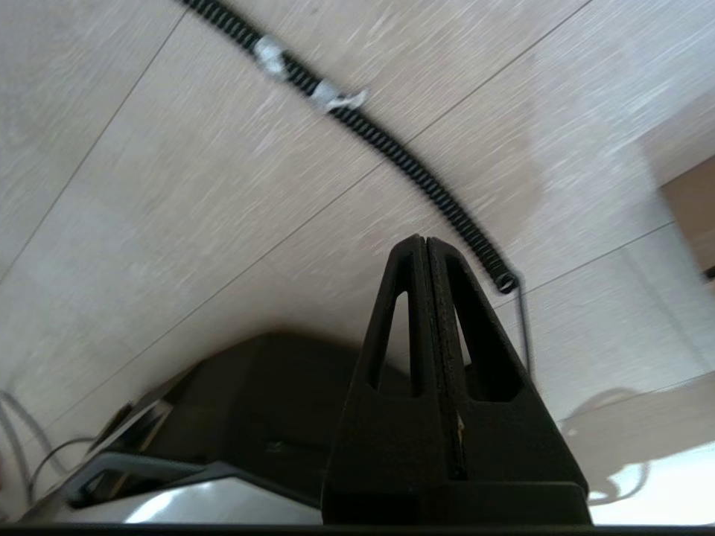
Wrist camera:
The actual distance between pixel (669, 330) and pixel (643, 298) is close to five centimetres.
The actual distance between pixel (421, 71) and pixel (135, 357) is close to sixty centimetres.
The actual distance between pixel (243, 81) and pixel (552, 74) is close to twenty-seven centimetres.
The distance between the lens and pixel (465, 30) is thirty-seven centimetres.
As far as I can tell, pixel (135, 357) is seventy-five centimetres from the camera.
The range from the camera to pixel (243, 81) is forty-four centimetres.
